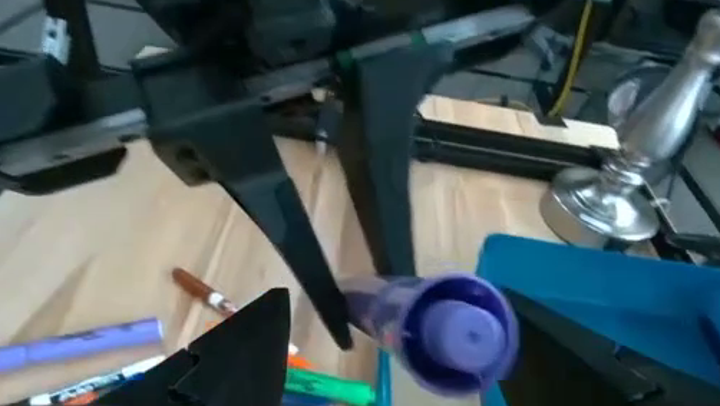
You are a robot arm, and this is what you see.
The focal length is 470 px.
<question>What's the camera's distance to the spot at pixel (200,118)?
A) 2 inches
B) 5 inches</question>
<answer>B</answer>
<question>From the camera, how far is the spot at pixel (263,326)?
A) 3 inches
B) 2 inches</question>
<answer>A</answer>
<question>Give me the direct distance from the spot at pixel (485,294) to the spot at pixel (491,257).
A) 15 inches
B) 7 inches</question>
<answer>A</answer>
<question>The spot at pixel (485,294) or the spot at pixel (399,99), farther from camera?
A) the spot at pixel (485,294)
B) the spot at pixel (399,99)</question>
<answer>B</answer>
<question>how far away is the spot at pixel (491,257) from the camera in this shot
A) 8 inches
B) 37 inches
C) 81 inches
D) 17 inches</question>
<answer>D</answer>
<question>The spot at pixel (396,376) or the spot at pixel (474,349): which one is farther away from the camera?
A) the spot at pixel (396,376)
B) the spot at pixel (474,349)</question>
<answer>A</answer>
